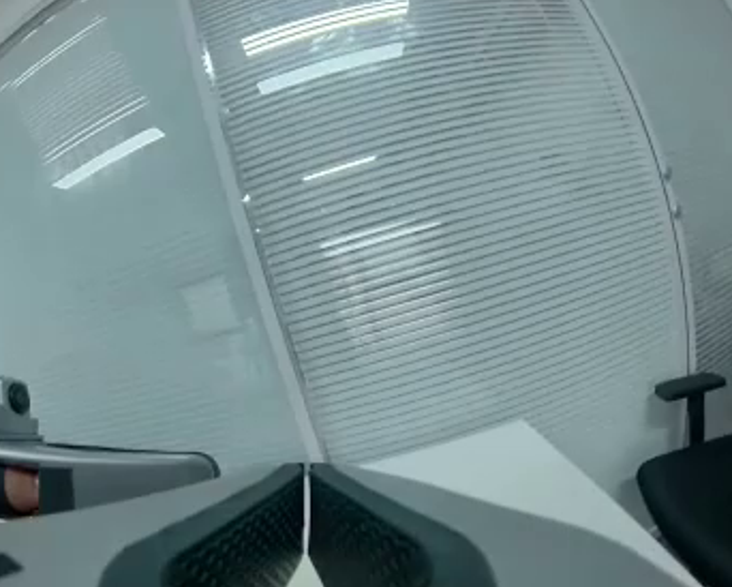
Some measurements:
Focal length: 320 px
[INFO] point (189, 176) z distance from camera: 635 millimetres.
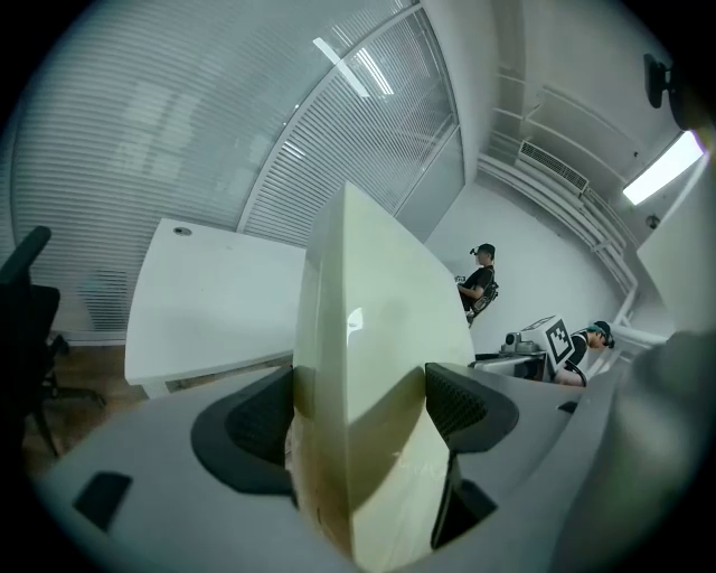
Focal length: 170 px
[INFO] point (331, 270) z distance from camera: 97 millimetres.
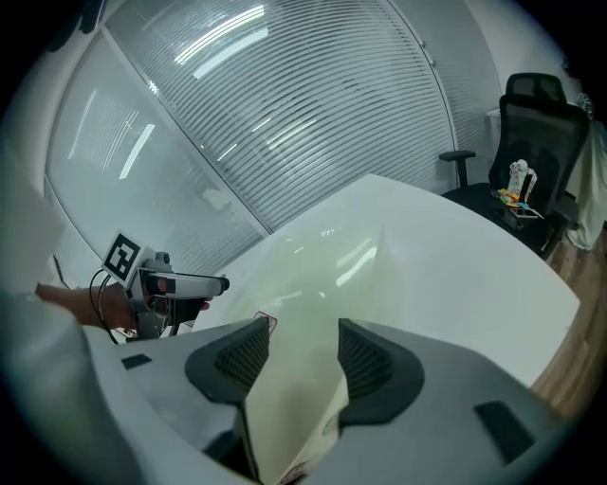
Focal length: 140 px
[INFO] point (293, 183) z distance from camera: 525 millimetres.
